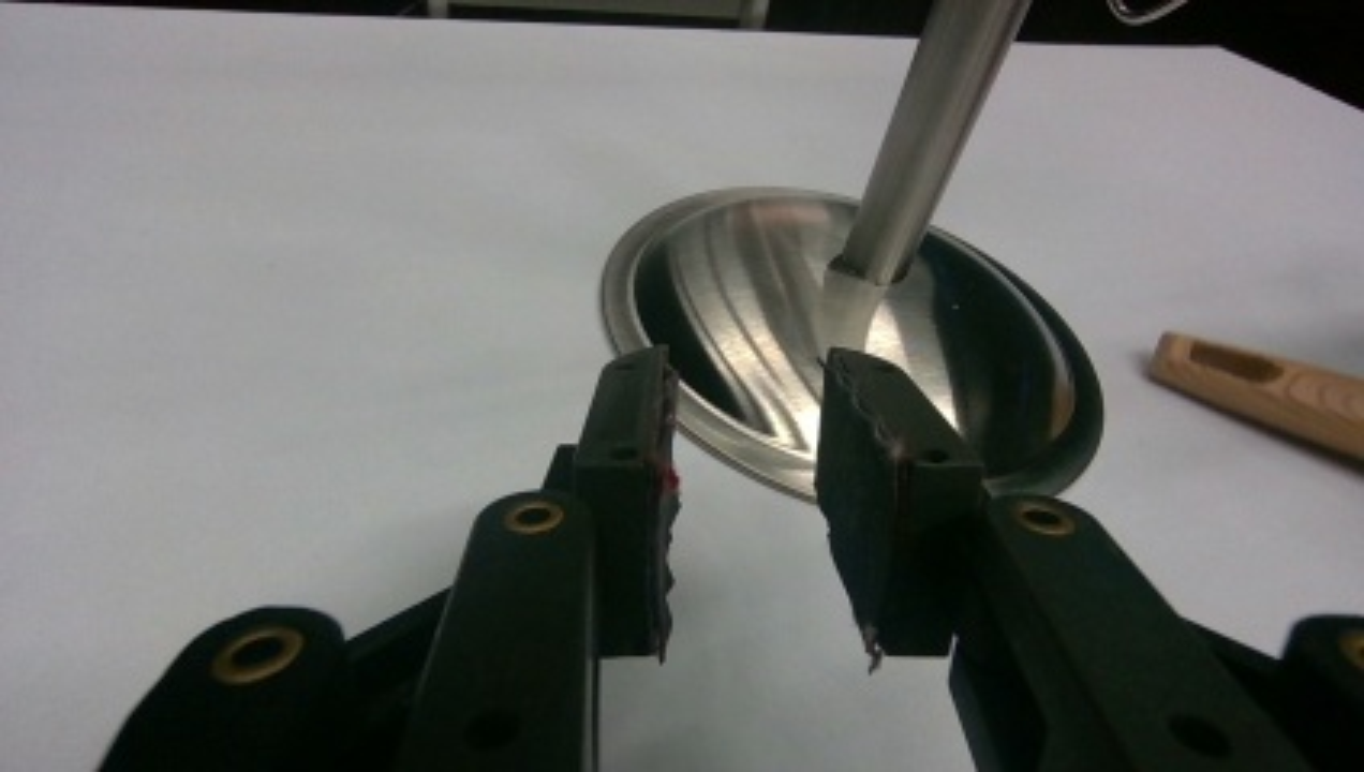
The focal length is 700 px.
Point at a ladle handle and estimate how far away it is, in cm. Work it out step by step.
Position in the image: (953, 72)
Opposite edges: (893, 117), (960, 147)
Span in the image = sqrt((960 - 893)**2 + (147 - 117)**2) = 73 px
Physical span ~ 1.7 cm
Distance = focal length * physical span / span in the image = 700 * 1.7 / 73 = 16.3 cm
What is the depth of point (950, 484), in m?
0.075
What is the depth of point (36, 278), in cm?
16.8
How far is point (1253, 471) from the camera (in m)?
0.189
